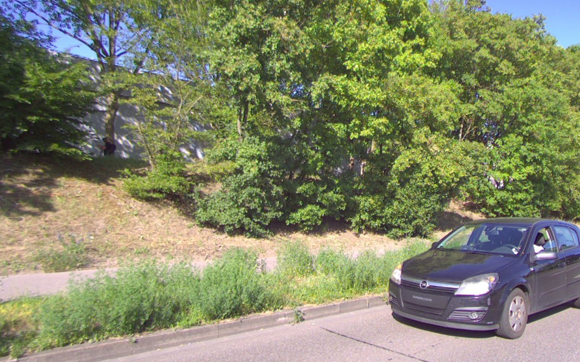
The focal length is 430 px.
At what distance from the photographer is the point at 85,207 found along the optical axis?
10.7m

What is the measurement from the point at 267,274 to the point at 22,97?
288 inches

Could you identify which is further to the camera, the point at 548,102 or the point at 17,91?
the point at 548,102

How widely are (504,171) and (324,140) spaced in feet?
38.7

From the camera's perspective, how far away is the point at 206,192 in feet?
37.5

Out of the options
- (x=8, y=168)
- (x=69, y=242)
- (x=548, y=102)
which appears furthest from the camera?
(x=548, y=102)

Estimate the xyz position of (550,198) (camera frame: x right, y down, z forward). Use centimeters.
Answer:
(1360, 84, 2176)

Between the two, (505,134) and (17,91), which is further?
(505,134)

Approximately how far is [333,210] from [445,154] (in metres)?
5.22

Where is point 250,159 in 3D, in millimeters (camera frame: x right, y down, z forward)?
(-950, -489, 10773)

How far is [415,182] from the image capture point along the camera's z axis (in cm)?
1427

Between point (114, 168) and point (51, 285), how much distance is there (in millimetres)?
7130

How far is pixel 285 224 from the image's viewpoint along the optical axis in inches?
512

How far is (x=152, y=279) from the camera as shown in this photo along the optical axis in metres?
6.38

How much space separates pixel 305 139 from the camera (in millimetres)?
12669

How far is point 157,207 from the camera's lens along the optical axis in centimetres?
1168

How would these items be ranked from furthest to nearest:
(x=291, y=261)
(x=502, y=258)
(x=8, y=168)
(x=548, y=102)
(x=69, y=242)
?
(x=548, y=102) → (x=8, y=168) → (x=69, y=242) → (x=291, y=261) → (x=502, y=258)

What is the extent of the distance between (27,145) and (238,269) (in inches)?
310

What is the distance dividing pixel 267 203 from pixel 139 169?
4.68 meters

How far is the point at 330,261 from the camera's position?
26.0 ft

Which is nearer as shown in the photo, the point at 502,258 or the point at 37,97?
the point at 502,258

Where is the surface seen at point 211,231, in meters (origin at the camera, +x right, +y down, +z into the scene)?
(-2.02, 1.27, 11.39)

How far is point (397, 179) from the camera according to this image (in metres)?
13.7
